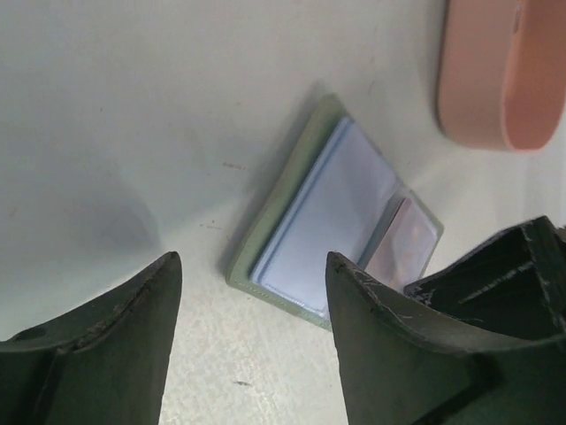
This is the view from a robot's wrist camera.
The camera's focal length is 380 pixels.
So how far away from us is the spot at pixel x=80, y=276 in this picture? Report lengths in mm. Close to 135mm.
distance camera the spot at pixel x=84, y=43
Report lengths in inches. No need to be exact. About 5in.
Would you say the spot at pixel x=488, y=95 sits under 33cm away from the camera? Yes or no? yes
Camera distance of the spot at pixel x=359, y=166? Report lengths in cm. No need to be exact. Approximately 22cm.
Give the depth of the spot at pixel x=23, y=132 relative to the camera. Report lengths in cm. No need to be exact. Roughly 12cm.
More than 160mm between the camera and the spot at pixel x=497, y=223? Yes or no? yes
